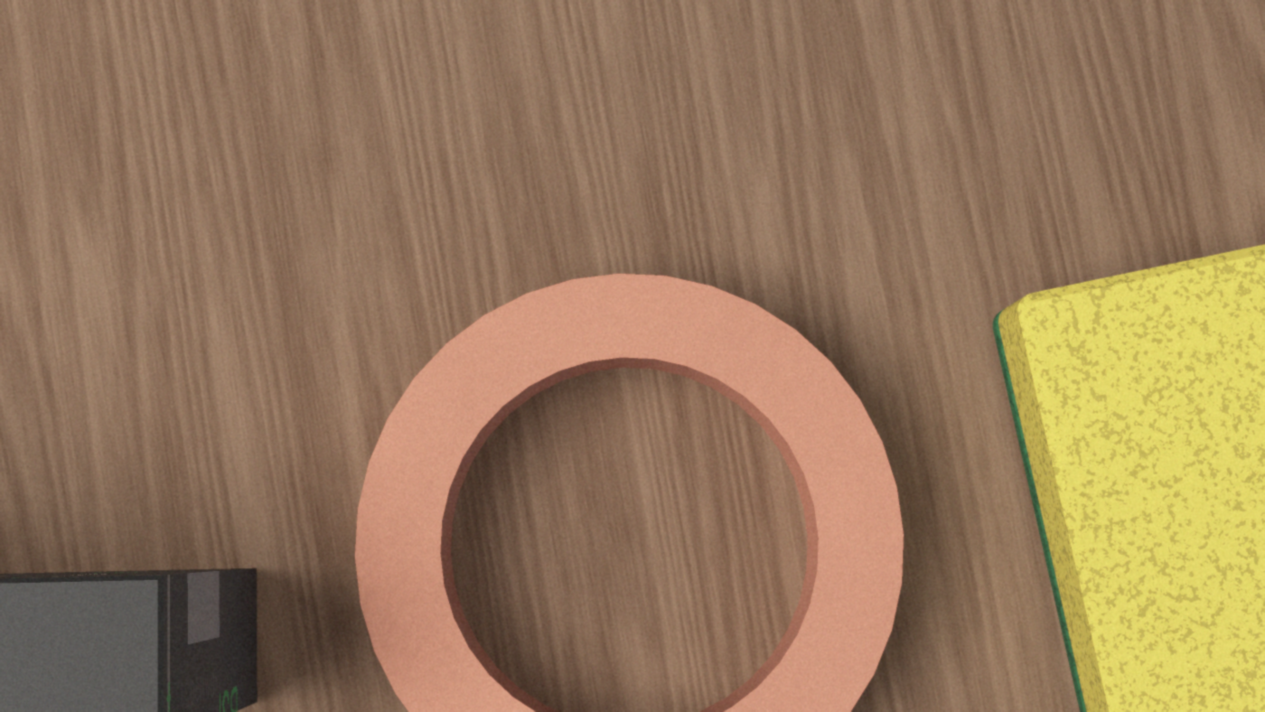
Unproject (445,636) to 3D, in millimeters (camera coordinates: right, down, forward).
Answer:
(-37, 56, 395)

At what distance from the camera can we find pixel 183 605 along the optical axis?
0.35 meters

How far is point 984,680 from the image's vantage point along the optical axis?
0.42 metres

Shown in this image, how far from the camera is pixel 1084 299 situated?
39.5cm

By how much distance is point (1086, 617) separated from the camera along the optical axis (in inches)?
15.43

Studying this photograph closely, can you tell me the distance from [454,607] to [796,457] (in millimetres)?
76

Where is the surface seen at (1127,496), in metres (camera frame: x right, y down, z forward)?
(0.098, 0.028, 0.391)

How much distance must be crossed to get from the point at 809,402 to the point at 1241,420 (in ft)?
0.28

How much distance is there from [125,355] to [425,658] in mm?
95

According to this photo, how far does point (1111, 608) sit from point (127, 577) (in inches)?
7.42

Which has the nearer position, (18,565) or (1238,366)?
(1238,366)

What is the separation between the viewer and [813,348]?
400mm

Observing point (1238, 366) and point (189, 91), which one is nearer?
point (1238, 366)

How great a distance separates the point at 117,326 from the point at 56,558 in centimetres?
5.1

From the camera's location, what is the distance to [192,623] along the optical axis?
35.6cm

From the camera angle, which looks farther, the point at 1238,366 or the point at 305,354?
the point at 305,354

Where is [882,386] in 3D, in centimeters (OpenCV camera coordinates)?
(5.4, 0.6, 42.4)

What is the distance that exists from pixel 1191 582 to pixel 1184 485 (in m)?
0.02

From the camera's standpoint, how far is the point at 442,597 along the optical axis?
39.6 centimetres

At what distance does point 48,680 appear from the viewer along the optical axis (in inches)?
13.08

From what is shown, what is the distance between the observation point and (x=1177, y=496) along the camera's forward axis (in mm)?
391
